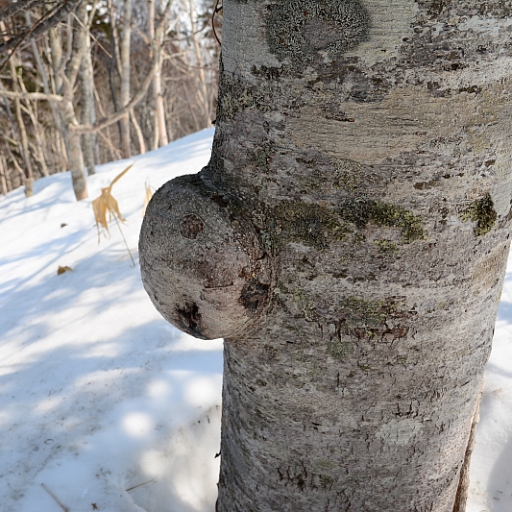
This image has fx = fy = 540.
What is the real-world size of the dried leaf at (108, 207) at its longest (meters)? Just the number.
0.19
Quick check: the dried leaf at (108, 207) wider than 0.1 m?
no
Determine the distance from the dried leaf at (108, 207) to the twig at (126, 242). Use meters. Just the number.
0.10
